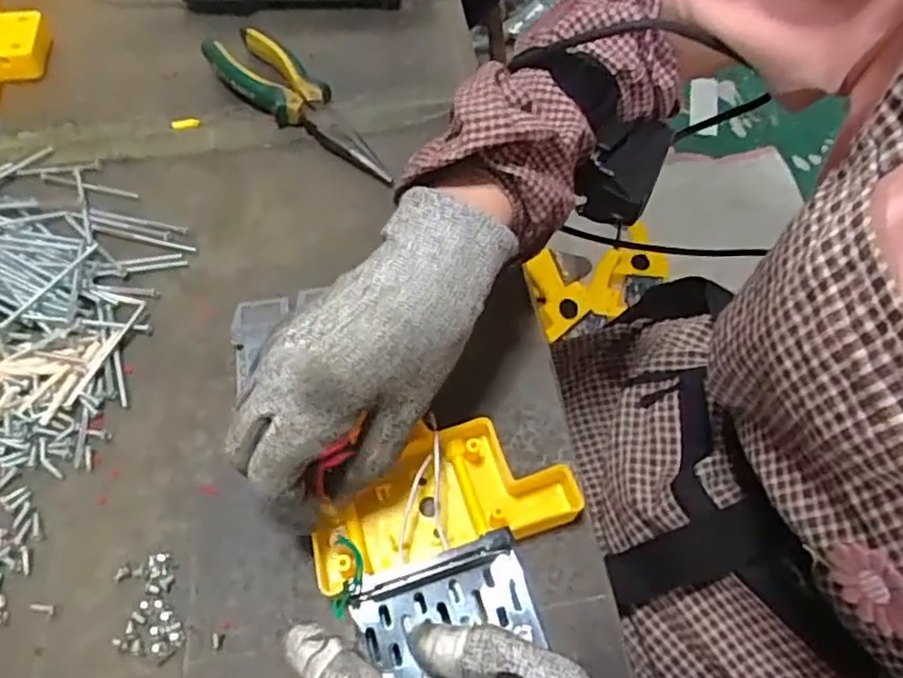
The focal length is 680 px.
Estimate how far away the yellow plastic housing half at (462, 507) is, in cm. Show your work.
Opposite edges: (312, 548), (571, 469)
Physical size across the line of sight: about 13.3 cm
Size in the image = sqrt((571 - 312)^2 + (548 - 469)^2) = 271 px
Distance from the camera = focal length * physical size / size in the image = 680 * 13.3 / 271 = 33.4 cm
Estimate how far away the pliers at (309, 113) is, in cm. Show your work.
Opposite edges: (201, 41), (392, 181)
Physical size across the line of sight: about 17.4 cm
Size in the image = sqrt((392 - 201)^2 + (181 - 41)^2) = 237 px
Distance from the camera = focal length * physical size / size in the image = 680 * 17.4 / 237 = 49.9 cm
